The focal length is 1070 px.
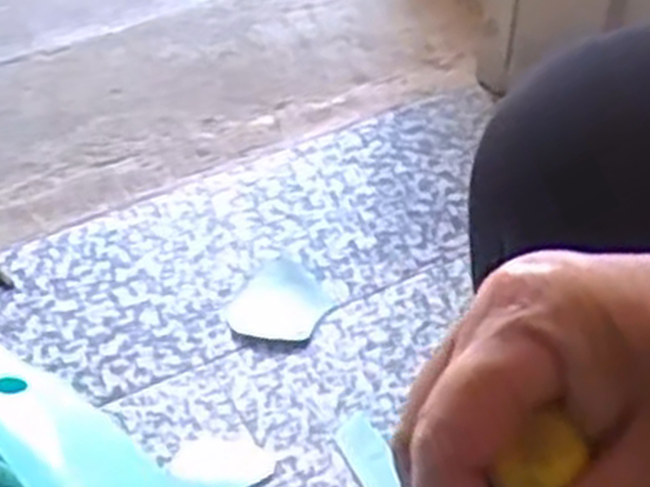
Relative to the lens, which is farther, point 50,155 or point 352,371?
point 50,155

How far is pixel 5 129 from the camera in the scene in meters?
1.020

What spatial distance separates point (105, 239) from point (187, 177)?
0.339ft

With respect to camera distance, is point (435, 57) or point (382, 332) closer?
point (382, 332)

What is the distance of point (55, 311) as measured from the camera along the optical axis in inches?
32.85

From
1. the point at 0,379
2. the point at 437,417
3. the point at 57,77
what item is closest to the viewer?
the point at 437,417

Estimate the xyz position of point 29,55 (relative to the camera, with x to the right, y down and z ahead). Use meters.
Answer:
(-0.316, -0.200, 1.119)

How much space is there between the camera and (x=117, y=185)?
95.0 cm

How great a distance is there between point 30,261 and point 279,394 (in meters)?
0.249

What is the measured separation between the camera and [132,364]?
0.796m

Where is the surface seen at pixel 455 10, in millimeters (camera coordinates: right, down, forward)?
(148, -262, 1213)

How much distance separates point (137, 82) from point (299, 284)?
0.342 m

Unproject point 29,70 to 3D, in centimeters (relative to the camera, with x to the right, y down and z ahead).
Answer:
(-30.8, -18.0, 109.3)

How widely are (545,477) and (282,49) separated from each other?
37.12 inches

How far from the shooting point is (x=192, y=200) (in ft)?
3.059

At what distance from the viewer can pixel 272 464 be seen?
73.9 centimetres

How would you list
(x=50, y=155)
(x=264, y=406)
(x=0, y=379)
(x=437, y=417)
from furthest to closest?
(x=50, y=155) > (x=264, y=406) > (x=0, y=379) > (x=437, y=417)

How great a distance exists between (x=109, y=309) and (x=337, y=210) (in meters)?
0.218

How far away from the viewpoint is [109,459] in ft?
1.055

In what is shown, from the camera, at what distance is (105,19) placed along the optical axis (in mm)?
1171

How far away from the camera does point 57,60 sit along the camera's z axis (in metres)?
1.107

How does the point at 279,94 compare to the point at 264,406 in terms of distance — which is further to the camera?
the point at 279,94

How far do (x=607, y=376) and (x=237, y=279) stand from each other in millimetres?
636
